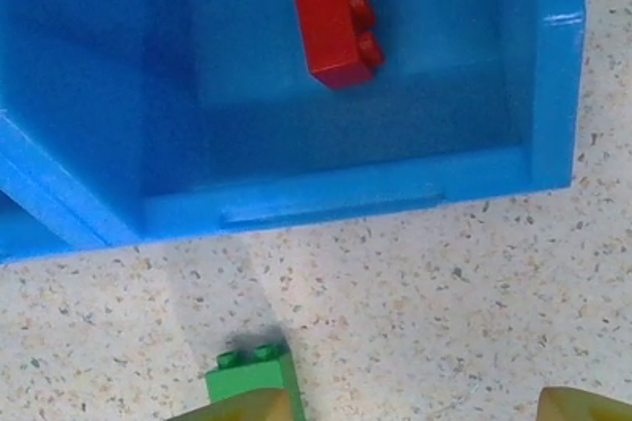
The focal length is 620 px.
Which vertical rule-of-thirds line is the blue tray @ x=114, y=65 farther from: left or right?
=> right
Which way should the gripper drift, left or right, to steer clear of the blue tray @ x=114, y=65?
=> right
